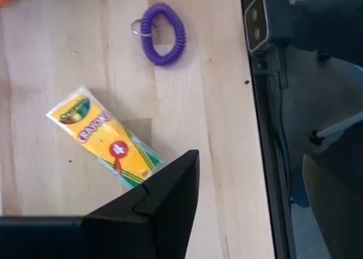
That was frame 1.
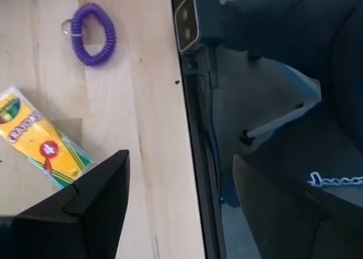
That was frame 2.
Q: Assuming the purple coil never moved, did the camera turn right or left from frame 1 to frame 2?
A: right
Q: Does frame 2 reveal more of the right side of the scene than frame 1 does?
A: yes
